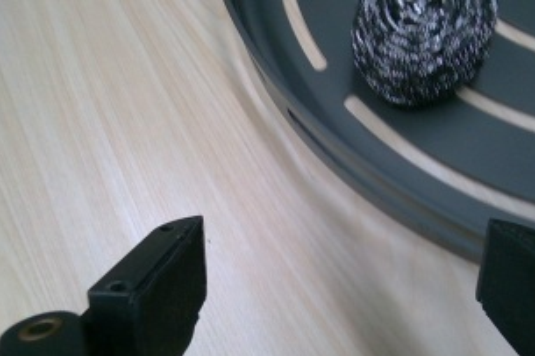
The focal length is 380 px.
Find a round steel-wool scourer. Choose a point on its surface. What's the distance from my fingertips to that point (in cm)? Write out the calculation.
Where the fingertips would meet: at (334, 232), depth ~ 11.2 cm
Round steel-wool scourer: at (420, 39), depth ~ 14.8 cm
Forward = object depth - fingertip depth = 14.8 - 11.2 = 3.6 cm
Right of the fingertips ~ 3.6 cm
Down from the fingertips ~ -7.3 cm
Straight-line distance = sqrt(forward**2 + right**2 + down**2) = sqrt(3.6**2 + 3.6**2 + (-7.3)**2) = 8.9 cm
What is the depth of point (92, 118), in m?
0.210
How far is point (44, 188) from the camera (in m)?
0.203
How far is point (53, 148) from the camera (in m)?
0.209
